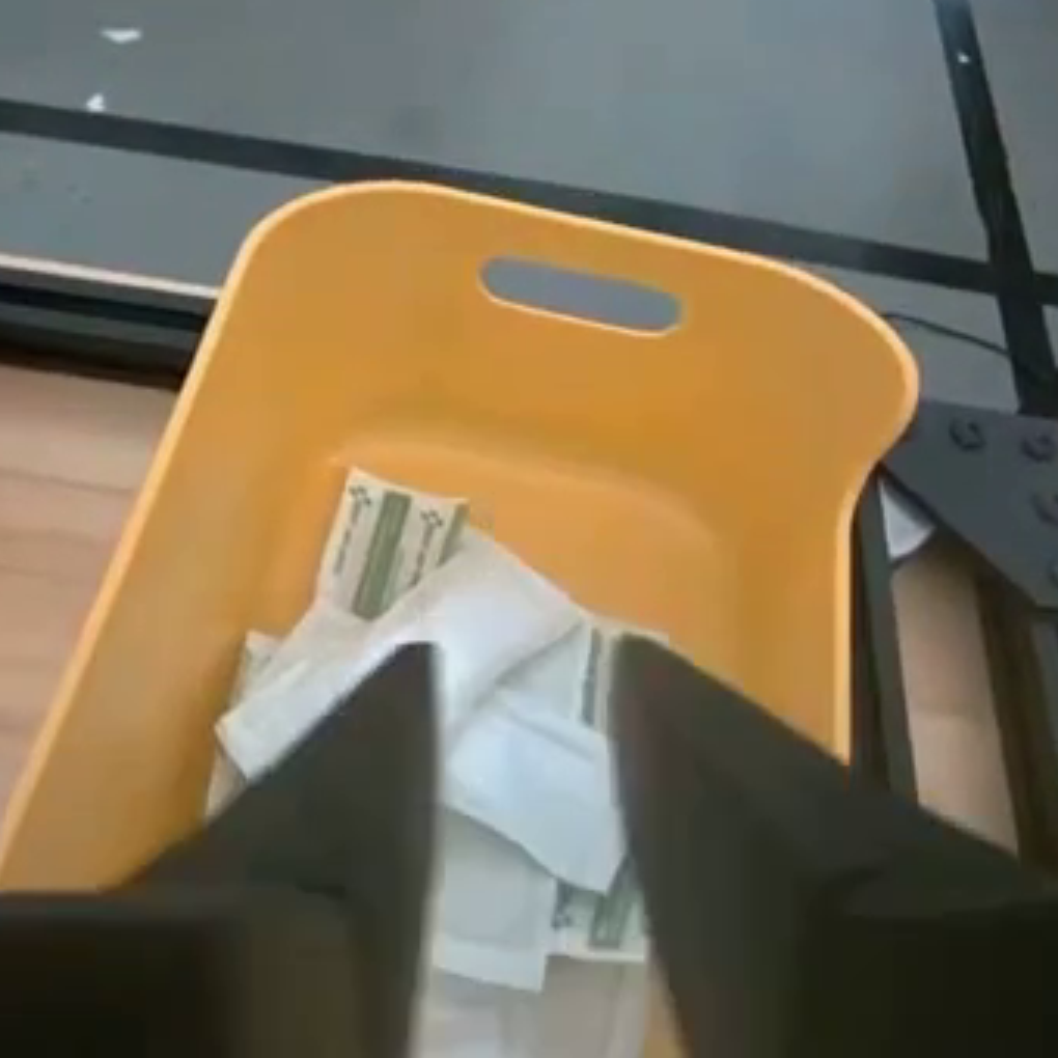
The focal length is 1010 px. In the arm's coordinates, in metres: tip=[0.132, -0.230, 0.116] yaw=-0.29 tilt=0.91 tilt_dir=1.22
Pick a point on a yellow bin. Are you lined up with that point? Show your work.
Yellow bin: at (536, 350)
Where the gripper would land, going straight down: (439, 903)
Offset right in the picture ≈ 0.020 m
Offset up in the picture ≈ 0.124 m
Picture right, in the arm's axes = (cos(yaw), sin(yaw)) = (cos(-0.29), sin(-0.29)) = (0.958, -0.286)
Picture up, in the arm's axes = (-sin(yaw), cos(yaw)) = (0.286, 0.958)
Move = offset right · picture right + offset up · picture up = 0.020 · (0.958, -0.286) + 0.124 · (0.286, 0.958) = (0.055, 0.113) m
New position = tip + move = (0.132, -0.230) + (0.055, 0.113) = (0.187, -0.117) m
Length of the move = √(0.055² + 0.113²) = 0.126 m
Lined up (within 0.02 m)? 0.126 ≥ 0.02, so no
